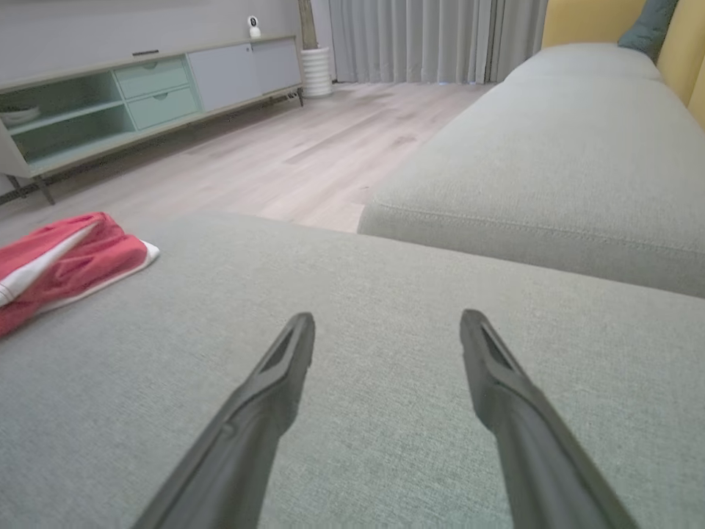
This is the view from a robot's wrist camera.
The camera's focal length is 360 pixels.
Operator: Range to the garment at x=37, y=283, in feet? Format: JSON
Robot: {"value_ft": 1}
Operator: Need depth of the low cabinet at x=125, y=103 from the camera. (Unit: feet) Format: JSON
Robot: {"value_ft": 6}
Operator: What's the distance to pixel x=410, y=128 from the camera position, in feet? Format: JSON
Robot: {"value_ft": 7}
Operator: Calculate the distance from the low cabinet at x=125, y=103 to the garment at x=37, y=283. (Unit: feet) Format: JSON
Robot: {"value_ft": 7}
